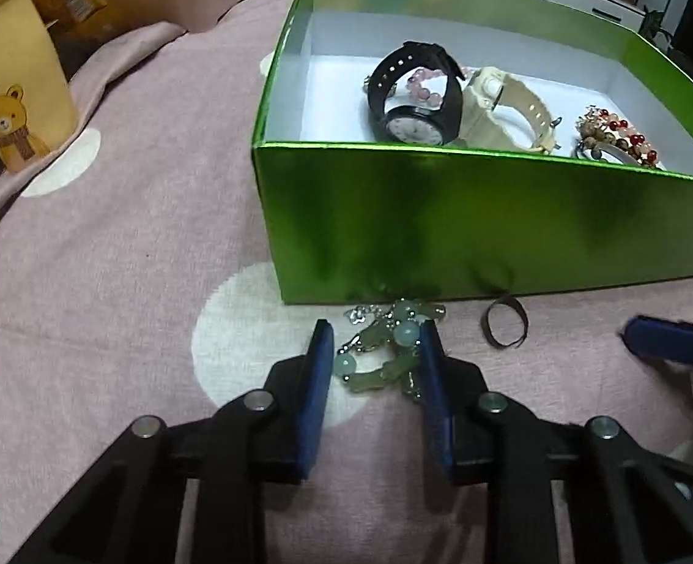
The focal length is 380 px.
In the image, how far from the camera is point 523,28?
214 millimetres

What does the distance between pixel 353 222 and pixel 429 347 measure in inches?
1.66

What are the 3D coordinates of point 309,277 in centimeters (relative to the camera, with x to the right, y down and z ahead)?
(-1.2, -0.2, 12.5)

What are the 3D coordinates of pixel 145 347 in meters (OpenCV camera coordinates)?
(-0.077, 0.027, 0.128)

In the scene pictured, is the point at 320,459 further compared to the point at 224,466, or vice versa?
the point at 320,459

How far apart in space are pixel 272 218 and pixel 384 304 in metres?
0.06

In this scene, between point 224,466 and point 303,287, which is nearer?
point 224,466

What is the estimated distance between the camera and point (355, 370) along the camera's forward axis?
0.13 meters

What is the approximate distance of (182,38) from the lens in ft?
0.88

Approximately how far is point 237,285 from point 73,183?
0.427 feet

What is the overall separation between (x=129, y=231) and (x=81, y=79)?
7.16 inches

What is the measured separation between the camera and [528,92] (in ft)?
0.62

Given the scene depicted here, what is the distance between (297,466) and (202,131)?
190 mm

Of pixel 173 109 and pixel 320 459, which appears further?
pixel 173 109

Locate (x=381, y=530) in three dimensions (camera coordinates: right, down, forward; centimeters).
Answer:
(0.9, 8.0, 10.1)

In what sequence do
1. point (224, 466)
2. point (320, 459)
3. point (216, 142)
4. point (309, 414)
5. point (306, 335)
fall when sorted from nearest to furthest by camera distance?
point (224, 466) < point (309, 414) < point (320, 459) < point (306, 335) < point (216, 142)

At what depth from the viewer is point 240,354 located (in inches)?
5.15

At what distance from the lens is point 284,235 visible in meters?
0.11

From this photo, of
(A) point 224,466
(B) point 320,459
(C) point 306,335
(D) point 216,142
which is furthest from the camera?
(D) point 216,142

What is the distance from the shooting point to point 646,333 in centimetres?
12.3

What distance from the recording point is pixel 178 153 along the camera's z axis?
18.4 centimetres

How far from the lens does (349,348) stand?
13.1 cm

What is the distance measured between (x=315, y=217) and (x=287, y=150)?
0.076 ft
